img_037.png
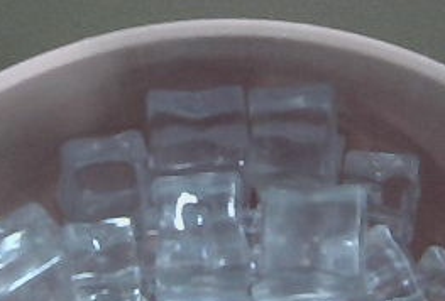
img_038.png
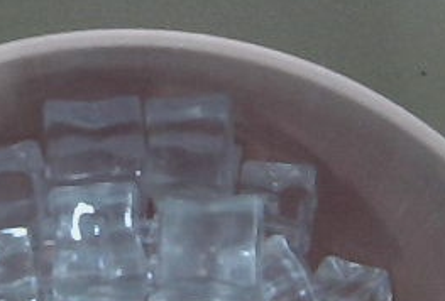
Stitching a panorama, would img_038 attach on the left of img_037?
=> No
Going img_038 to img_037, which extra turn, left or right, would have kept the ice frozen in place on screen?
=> Right
